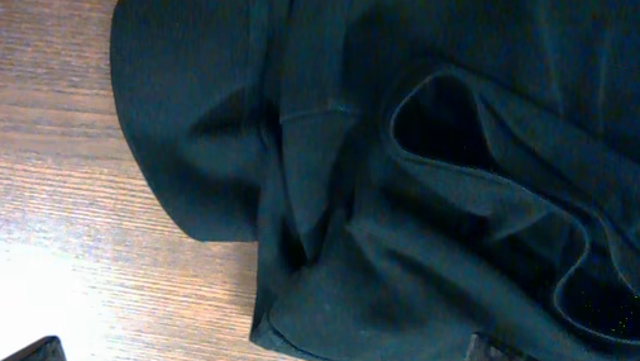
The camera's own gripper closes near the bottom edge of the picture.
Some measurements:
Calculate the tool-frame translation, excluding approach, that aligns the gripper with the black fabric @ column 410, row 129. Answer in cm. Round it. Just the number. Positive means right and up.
(+5, +3)

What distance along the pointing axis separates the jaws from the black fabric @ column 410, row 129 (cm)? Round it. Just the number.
8

